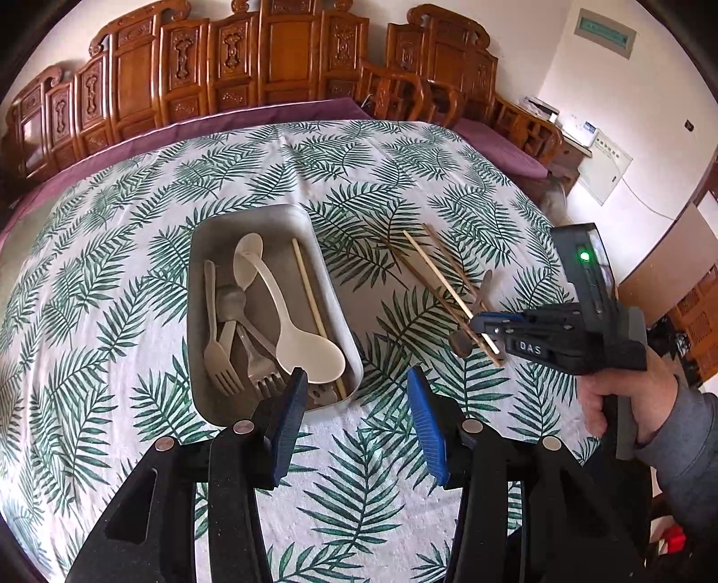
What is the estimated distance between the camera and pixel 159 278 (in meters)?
0.258

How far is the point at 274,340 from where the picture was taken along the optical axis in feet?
0.794

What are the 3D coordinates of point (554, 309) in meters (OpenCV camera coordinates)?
(0.196, 0.004, 0.226)

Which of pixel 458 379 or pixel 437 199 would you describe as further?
pixel 437 199

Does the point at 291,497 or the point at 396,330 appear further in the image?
the point at 396,330

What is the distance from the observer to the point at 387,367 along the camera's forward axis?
0.246 metres

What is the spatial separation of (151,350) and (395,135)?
2.064 ft

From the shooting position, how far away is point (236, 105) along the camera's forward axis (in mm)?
867

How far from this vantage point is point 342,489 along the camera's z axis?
181 millimetres

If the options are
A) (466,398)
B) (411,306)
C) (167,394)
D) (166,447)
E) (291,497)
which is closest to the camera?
(166,447)

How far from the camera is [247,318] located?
0.249 m

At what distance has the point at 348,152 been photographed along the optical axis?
46.4 cm

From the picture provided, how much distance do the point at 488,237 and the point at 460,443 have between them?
14.88 inches

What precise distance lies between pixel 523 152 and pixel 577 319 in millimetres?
1276

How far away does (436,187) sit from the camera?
0.438 m

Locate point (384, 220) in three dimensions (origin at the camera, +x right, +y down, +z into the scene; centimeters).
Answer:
(3.5, -11.4, 36.0)

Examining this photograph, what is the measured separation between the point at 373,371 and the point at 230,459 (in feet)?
0.610
